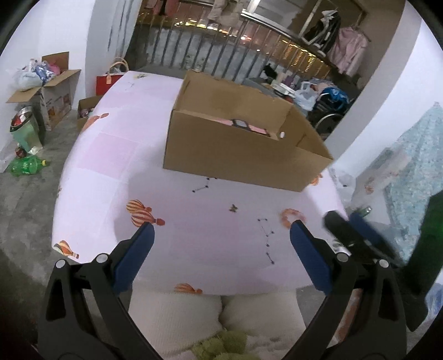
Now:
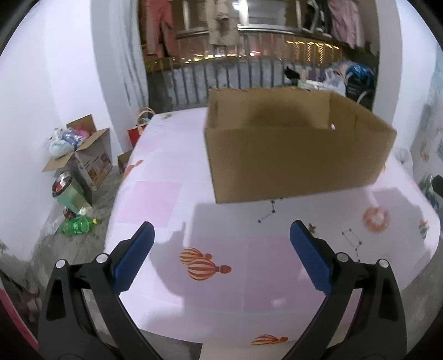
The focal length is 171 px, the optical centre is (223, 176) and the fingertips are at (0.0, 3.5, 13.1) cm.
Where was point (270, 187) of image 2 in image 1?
[210, 167]
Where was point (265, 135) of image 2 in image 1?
[219, 128]
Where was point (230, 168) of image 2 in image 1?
[183, 144]
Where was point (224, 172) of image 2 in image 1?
[177, 146]
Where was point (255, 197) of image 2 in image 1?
[195, 172]
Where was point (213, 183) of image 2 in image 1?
[165, 151]
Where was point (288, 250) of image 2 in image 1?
[212, 219]
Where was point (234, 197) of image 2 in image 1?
[179, 167]
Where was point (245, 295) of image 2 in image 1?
[173, 246]
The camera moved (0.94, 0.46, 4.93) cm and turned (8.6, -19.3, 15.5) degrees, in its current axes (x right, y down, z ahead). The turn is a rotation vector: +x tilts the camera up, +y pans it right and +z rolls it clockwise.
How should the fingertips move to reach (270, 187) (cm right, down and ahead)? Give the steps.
Same point in image 1: (210, 167)
Lens distortion: small
Without the rotation = (210, 167) rotated by (-8.6, 19.3, -15.5) degrees = (270, 189)
Disparity in y = 189 − 187 = 2 px, too small to triangulate
Depth ≈ 21.5 cm
Right of the camera ≈ 6.2 cm
Down from the camera ≈ 1.3 cm
From the fingertips = (right, down, depth) − fingertips = (6.2, 1.3, 21.5) − (0.0, 3.5, 13.1) = (6.2, -2.2, 8.4) cm
Between the fingers? no
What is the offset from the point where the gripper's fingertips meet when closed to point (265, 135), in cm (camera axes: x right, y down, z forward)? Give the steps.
Same point in image 1: (219, 128)
Lens distortion: small
Without the rotation = (219, 128) rotated by (-8.6, 19.3, -15.5) degrees = (267, 148)
Disparity in y = 148 − 135 = 13 px
Pixels from centre = 148 − 176 = -28 px
Depth = (focal length × move down − pixels from centre × move ahead) / disparity = (171 × 0.46 − (-28) × 4.93) / 13 = (78.66 − (-138.04)) / 13 = 216.7 / 13 = 16.7 cm
Right of the camera ≈ 4.3 cm
Down from the camera ≈ -4.3 cm
From the fingertips = (right, down, depth) − fingertips = (4.3, -4.3, 16.7) − (0.0, 3.5, 13.1) = (4.3, -7.8, 3.6) cm
Between the fingers? no
